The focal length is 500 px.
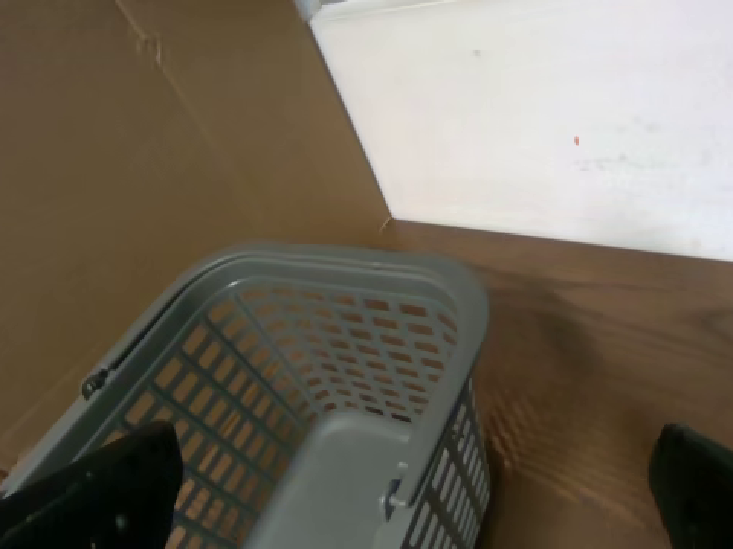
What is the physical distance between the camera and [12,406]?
502mm

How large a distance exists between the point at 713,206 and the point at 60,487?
2.180 ft

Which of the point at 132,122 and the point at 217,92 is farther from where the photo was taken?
the point at 217,92

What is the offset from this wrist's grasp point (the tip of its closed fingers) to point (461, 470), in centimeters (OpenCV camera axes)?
(6.3, 11.1, 26.5)

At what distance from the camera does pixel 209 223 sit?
632 mm

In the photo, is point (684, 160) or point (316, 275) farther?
point (684, 160)

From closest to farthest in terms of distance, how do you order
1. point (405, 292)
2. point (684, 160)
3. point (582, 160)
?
1. point (405, 292)
2. point (684, 160)
3. point (582, 160)

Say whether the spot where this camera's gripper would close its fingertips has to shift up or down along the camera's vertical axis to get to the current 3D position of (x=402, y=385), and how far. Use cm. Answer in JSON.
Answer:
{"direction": "down", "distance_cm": 7.6}

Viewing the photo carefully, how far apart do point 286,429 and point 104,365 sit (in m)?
0.23

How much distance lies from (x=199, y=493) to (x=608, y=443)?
0.42 metres

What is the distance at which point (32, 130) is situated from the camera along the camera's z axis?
474 millimetres

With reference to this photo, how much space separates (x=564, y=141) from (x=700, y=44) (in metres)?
0.18

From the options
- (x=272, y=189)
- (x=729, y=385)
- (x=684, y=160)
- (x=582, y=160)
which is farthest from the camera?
(x=272, y=189)

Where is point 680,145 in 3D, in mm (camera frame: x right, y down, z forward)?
(350, -144, 520)

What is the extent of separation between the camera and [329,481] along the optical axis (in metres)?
0.56

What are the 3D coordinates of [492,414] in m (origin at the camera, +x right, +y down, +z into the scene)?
(0.148, 0.163, 0.567)

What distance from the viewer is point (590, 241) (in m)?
0.69

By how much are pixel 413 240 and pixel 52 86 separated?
1.754 feet

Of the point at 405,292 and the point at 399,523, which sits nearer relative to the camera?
the point at 399,523

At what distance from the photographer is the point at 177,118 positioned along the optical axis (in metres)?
0.58

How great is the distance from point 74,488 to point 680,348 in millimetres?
609

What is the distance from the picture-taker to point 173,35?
557 mm

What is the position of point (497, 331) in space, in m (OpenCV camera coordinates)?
(0.174, 0.076, 0.647)

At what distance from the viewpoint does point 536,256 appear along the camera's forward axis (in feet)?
2.34

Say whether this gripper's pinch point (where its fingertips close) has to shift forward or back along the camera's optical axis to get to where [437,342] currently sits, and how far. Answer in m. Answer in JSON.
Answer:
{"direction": "forward", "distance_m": 0.305}

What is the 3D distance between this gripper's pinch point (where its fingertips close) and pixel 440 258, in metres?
0.28

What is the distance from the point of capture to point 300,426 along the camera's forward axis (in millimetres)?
593
